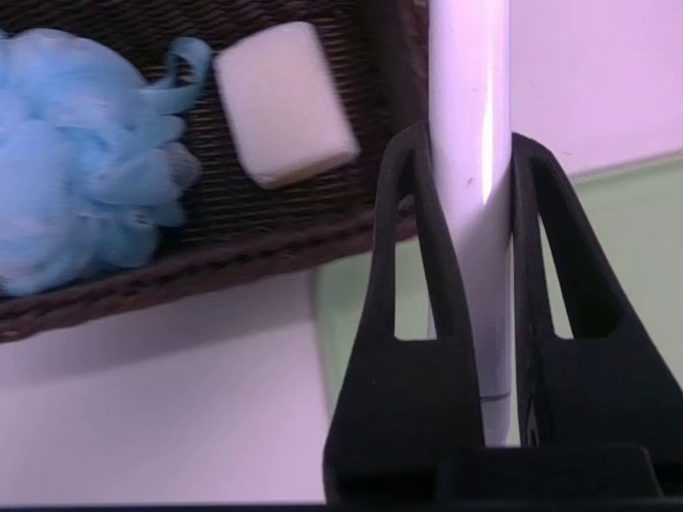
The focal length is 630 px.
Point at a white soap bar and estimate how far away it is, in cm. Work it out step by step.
Location: (291, 128)
Endpoints: (228, 125), (334, 85)
Apparent span = sqrt((334 - 228)**2 + (125 - 85)**2) = 113 px
True span ~ 6.1 cm
Distance from the camera = focal length * true span / apparent span = 630 * 6.1 / 113 = 34.0 cm
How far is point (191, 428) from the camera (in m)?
0.337
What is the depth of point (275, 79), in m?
0.343
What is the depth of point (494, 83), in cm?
11.1
